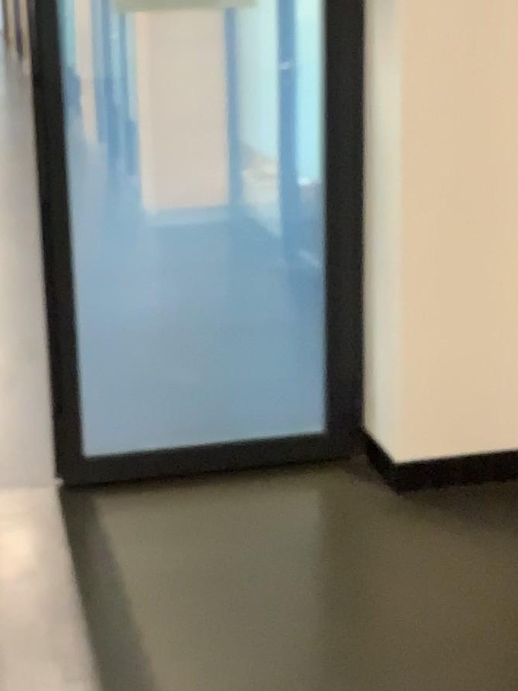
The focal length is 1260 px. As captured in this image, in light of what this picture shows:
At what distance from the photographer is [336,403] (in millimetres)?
3971

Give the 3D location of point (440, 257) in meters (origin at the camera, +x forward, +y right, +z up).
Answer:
(3.59, 0.51, 0.25)

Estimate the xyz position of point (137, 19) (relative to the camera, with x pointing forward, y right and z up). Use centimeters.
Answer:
(347, -34, 92)

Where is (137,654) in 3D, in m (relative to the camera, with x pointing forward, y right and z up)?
(2.93, -0.28, -0.71)

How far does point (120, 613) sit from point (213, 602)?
0.76ft

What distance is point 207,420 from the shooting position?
12.7ft

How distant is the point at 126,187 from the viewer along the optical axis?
360cm

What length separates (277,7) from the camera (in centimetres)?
356

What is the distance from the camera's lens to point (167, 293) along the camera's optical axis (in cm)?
370

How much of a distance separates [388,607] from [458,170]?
1.21 metres

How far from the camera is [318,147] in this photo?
370cm

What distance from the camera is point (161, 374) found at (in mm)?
3780

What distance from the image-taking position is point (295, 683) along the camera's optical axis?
2823 mm

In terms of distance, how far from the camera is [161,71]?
3.53m
